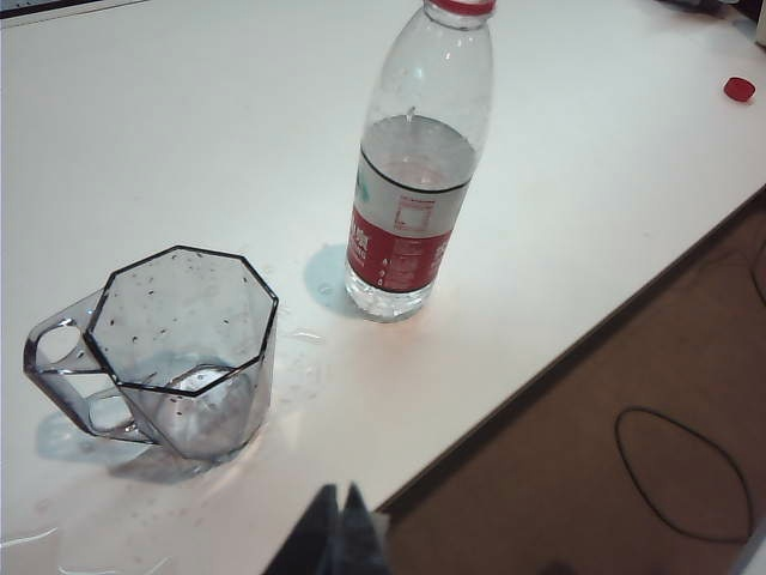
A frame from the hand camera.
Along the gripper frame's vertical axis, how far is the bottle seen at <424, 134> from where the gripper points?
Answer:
Relative to where the jaws point in the wrist view, the bottle seen at <424, 134> is 0.016 m up.
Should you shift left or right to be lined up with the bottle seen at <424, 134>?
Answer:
To grasp the bottle seen at <424, 134>, the jaws have to slide right.
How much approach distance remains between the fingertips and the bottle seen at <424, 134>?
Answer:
The gripper's remaining advance to be level with the bottle seen at <424, 134> is 0.208 m.
